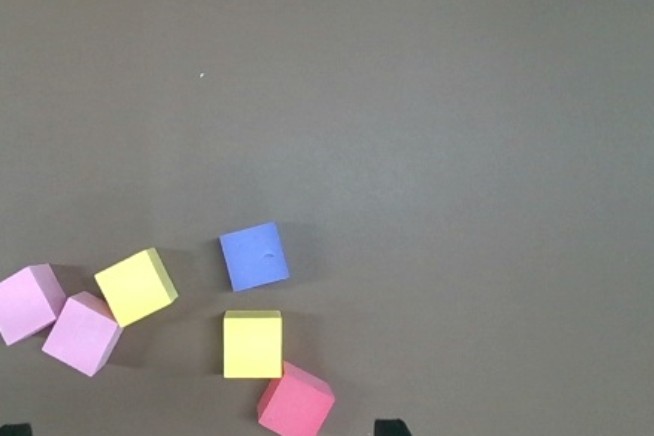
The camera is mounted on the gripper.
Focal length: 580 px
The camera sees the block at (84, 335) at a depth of 60.0 cm.
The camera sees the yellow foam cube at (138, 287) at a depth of 59.8 cm.
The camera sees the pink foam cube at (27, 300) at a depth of 59.9 cm.
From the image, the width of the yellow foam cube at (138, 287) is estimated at 6.6 cm.
